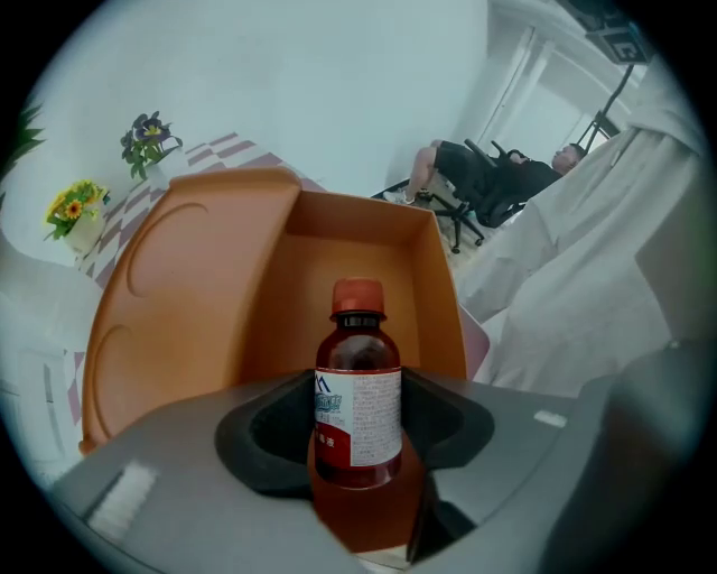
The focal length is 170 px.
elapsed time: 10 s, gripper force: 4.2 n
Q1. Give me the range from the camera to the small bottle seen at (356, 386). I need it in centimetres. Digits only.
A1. 7.4

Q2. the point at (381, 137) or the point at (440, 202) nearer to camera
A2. point at (381, 137)

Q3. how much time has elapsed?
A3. 10 s have elapsed.

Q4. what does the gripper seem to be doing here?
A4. it seems to be putting a bottle into an open box or taking it out.

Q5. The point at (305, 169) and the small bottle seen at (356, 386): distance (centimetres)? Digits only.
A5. 83.4

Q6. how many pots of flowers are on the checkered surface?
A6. there are two pots of flowers there.

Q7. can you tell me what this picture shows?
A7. a gripper holds a brown bottle with a red cap in front of an open orange box, with potted flowers on a checkered surface and a person leaning back in an office chair behind.

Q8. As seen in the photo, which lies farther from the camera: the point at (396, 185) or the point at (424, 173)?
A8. point at (396, 185)

